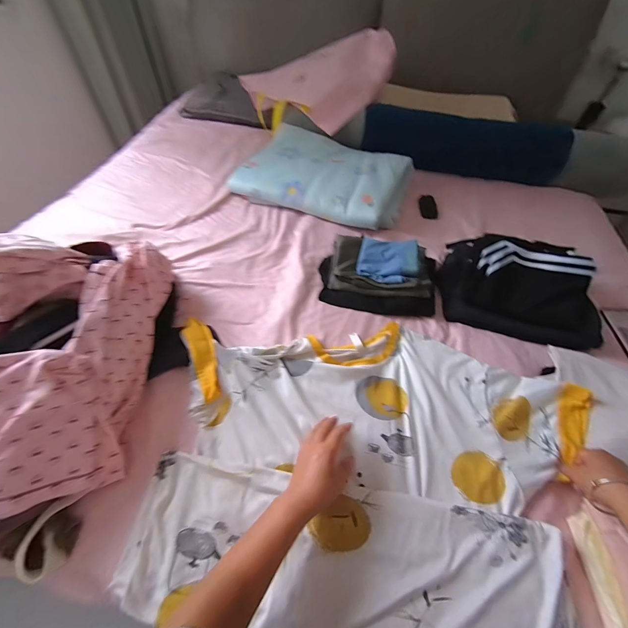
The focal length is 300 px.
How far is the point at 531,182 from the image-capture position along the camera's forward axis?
106.1 cm

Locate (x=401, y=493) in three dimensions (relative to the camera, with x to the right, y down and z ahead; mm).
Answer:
(138, 283, 467)

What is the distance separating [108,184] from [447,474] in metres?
1.25

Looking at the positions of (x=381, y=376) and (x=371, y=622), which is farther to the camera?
(x=381, y=376)

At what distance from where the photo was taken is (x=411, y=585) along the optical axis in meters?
0.40

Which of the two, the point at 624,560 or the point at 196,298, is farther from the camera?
the point at 196,298

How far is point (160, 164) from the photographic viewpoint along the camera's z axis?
1.09 m

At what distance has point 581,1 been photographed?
113.3 cm

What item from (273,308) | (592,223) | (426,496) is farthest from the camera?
(592,223)

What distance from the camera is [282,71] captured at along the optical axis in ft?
3.73

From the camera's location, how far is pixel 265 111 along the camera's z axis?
1.17m

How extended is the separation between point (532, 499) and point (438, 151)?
1.14 metres

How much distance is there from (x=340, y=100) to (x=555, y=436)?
4.152ft

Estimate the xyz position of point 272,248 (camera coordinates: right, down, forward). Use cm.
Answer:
(-11.4, -17.9, 80.9)

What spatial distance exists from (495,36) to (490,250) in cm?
129.0

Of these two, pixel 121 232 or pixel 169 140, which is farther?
pixel 169 140

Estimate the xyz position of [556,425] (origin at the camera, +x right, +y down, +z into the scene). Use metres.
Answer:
(0.426, 0.196, 0.524)

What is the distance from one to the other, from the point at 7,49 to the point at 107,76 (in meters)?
0.42

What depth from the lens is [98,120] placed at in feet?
4.73

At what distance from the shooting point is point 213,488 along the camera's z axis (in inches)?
18.19

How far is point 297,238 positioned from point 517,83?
1493 millimetres

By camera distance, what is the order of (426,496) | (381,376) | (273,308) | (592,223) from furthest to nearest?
(592,223), (273,308), (381,376), (426,496)

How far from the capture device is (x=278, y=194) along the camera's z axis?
933mm
